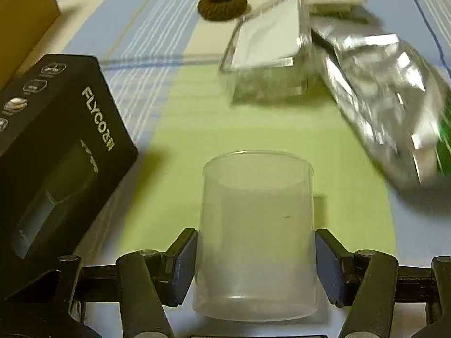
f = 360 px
The true width of the frosted plastic cup is 4 cm.
From the camera's viewpoint, the closer of the black box and the foil pouch at [413, 127] is the black box.
